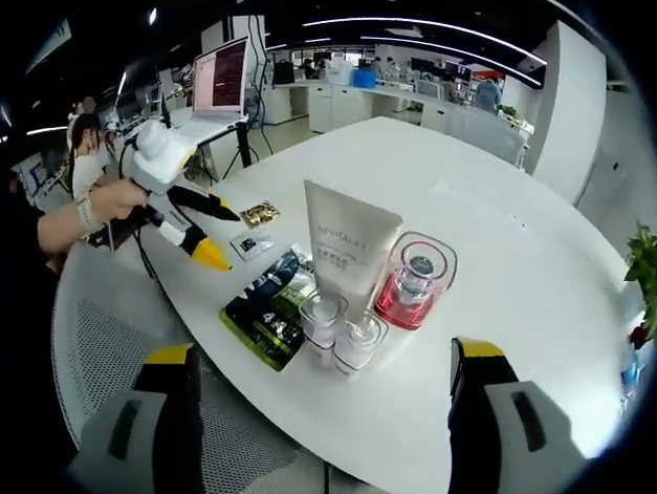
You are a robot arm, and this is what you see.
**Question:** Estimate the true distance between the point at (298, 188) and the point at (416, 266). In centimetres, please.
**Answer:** Best guess: 39.2 cm.

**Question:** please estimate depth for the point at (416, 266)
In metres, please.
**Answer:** Estimated at 0.113 m.

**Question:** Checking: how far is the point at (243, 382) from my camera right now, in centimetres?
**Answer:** Around 19.9 cm.

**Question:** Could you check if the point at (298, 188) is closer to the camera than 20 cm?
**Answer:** no

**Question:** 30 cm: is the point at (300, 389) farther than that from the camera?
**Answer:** no

